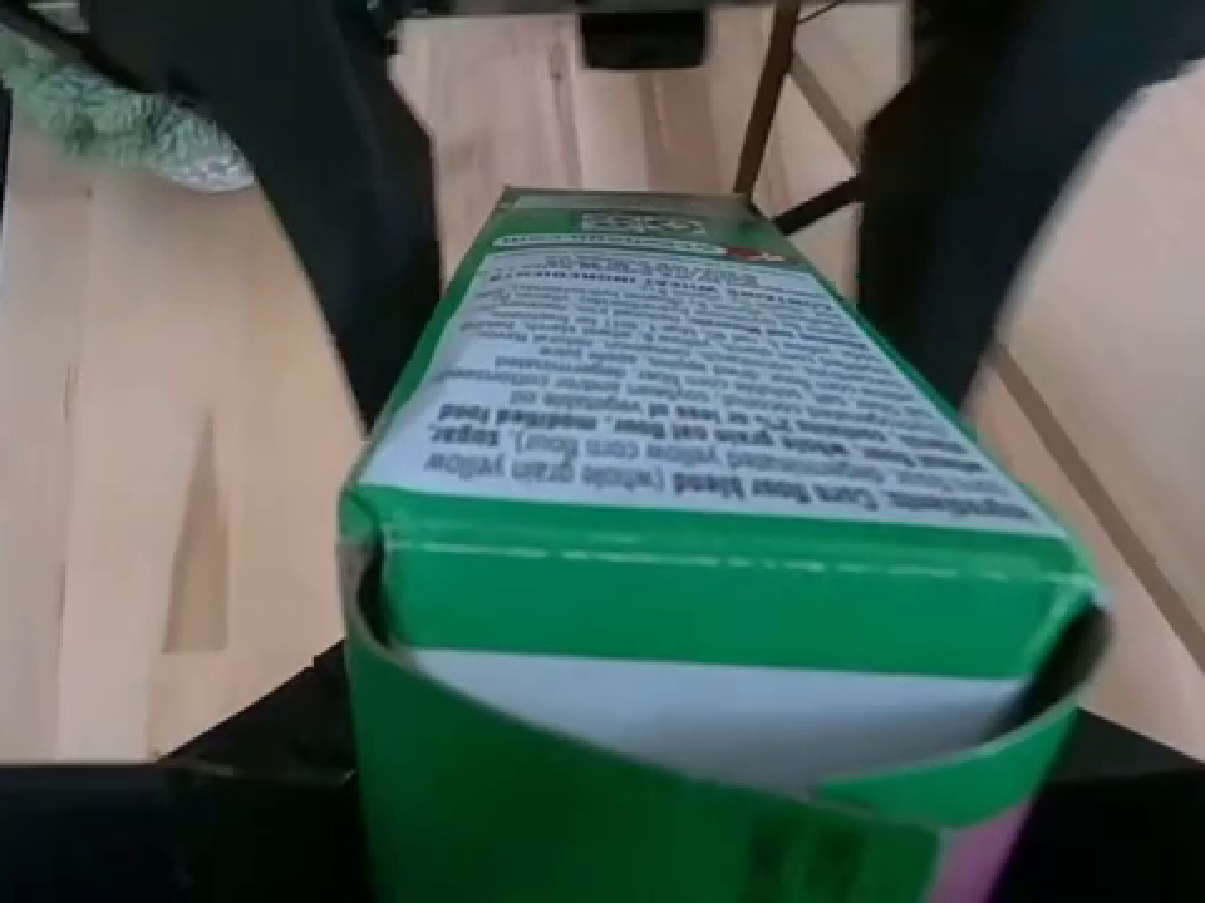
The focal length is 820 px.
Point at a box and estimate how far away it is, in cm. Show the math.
Position in the image: (726, 628)
Edge pixels: (342, 546), (1078, 546)
Apparent size = 1078 - 342 = 736 px
Actual size: about 3.8 cm
Distance from the camera = focal length * actual size / apparent size = 820 * 3.8 / 736 = 4.2 cm
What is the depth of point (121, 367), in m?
0.414
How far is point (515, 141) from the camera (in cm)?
42.0
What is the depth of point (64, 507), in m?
0.399
